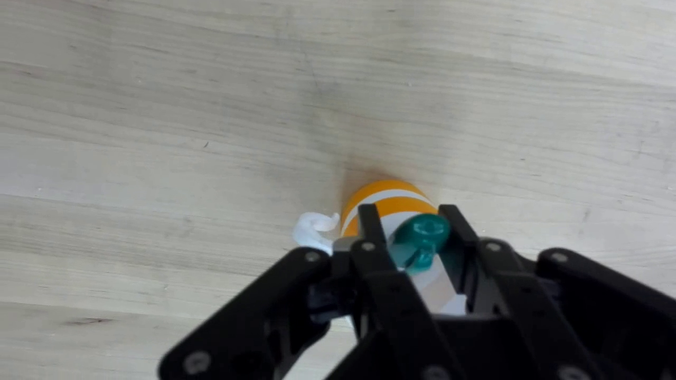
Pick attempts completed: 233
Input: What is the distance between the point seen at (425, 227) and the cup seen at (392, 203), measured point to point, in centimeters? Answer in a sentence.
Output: The direct distance between the point seen at (425, 227) and the cup seen at (392, 203) works out to 6.4 centimetres.
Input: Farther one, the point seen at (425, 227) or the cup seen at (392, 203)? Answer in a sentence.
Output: Of the point seen at (425, 227) and the cup seen at (392, 203), the one farther from the camera is the cup.
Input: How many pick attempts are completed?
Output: 233 pick attempts have been completed.
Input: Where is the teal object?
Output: between the gripper's fingers
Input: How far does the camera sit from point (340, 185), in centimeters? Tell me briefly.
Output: The camera is separated from point (340, 185) by 26.1 centimetres.
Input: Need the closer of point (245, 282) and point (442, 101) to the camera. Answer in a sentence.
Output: Between point (245, 282) and point (442, 101), the lens is nearest to point (442, 101).
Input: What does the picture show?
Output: A black gripper holds a teal object over an orange and white striped cup on a pale wooden surface.
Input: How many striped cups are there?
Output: one
